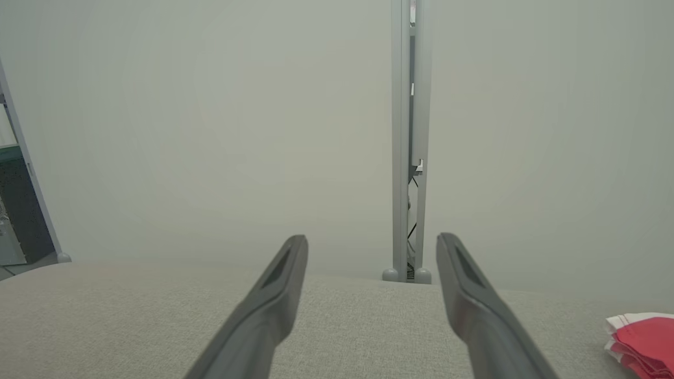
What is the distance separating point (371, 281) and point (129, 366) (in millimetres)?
294

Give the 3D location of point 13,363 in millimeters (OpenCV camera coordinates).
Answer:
(-340, 182, 346)

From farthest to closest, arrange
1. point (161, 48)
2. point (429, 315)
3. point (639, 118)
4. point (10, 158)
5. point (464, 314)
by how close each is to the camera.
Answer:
1. point (10, 158)
2. point (161, 48)
3. point (639, 118)
4. point (429, 315)
5. point (464, 314)

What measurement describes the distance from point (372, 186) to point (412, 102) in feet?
0.653

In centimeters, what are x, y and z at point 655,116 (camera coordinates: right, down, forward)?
(58.5, -13.5, 52.4)

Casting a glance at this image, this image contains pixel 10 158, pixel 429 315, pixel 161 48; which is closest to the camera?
pixel 429 315

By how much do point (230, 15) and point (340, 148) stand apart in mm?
356

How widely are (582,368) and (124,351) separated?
45.7 cm

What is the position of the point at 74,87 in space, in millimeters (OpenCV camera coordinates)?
(-625, -245, 803)

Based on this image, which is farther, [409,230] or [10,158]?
[10,158]

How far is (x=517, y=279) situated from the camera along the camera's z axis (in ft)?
2.230

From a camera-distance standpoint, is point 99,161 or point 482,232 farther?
point 99,161

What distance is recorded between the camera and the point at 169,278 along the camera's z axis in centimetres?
52.0

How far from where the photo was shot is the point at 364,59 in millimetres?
644

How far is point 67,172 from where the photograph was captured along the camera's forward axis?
2.877ft

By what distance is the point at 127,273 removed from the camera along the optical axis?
1.807 feet

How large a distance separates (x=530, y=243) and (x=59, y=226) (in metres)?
1.219

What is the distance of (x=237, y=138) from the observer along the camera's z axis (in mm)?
750

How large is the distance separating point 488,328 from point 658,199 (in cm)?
76.3

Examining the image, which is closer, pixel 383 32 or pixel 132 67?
pixel 383 32

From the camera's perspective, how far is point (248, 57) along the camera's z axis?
69.5 centimetres

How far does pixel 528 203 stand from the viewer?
2.069ft

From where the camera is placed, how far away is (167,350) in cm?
34.1
